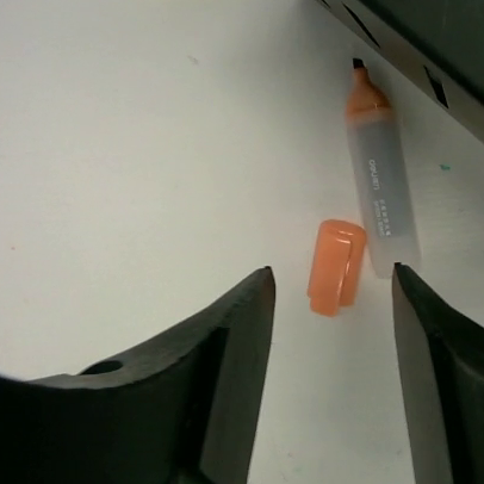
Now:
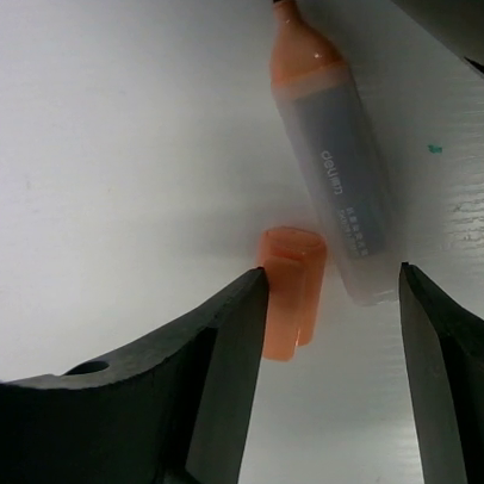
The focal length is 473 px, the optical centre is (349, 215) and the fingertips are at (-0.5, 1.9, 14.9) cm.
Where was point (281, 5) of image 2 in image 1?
[358, 70]
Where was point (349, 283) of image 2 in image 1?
[374, 257]
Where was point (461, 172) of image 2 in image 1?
[462, 184]
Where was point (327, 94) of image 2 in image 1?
[377, 126]
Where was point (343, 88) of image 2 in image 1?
[388, 123]
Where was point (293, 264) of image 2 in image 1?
[339, 237]
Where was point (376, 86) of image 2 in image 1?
[409, 125]
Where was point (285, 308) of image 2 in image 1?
[331, 276]
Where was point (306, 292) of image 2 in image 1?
[349, 265]
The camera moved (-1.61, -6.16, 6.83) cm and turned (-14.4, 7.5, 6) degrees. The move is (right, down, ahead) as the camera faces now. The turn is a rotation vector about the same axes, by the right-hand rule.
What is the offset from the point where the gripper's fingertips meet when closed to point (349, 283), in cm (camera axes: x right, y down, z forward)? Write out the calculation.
In image 1: (374, 257)
Lens distortion: small
With the camera's turn undone = (374, 257) rotated by (14.4, -7.5, -6) degrees = (310, 138)
Disparity in y = 138 - 283 = -145 px
Pixels from centre = 138 - 215 = -77 px
Depth = (focal length · move down - pixels from centre · move ahead) / disparity = (473 · (-6.16) - (-77) · 6.83) / (-145) = (-2913.68 - (-525.91)) / (-145) = -2387.77 / (-145) = 16.5 cm
Right of the camera = (x - centre x) · depth / focal length = (349 - 349) · 16.5 / 473 = 0.0 cm
Down from the camera = (y - centre y) · depth / focal length = (283 - 215) · 16.5 / 473 = 2.4 cm
Offset = (right, down, depth) - fingertips = (0.0, 2.4, 16.5) - (-0.5, 1.9, 14.9) = (0.5, 0.5, 1.6) cm
If I closed now, would that point be between the fingertips? maybe
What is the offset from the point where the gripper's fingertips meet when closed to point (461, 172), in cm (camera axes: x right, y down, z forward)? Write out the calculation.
In image 1: (462, 184)
Lens distortion: small
With the camera's turn undone = (462, 184) rotated by (14.4, -7.5, -6) degrees = (392, 53)
Disparity in y = 53 - 172 = -119 px
Pixels from centre = 53 - 215 = -162 px
Depth = (focal length · move down - pixels from centre · move ahead) / disparity = (473 · (-6.16) - (-162) · 6.83) / (-119) = (-2913.68 - (-1106.46)) / (-119) = -1807.22 / (-119) = 15.2 cm
Right of the camera = (x - centre x) · depth / focal length = (461 - 349) · 15.2 / 473 = 3.6 cm
Down from the camera = (y - centre y) · depth / focal length = (172 - 215) · 15.2 / 473 = -1.4 cm
Offset = (right, down, depth) - fingertips = (3.6, -1.4, 15.2) - (-0.5, 1.9, 14.9) = (4.1, -3.3, 0.3) cm
If I closed now, would that point be between the fingertips? no
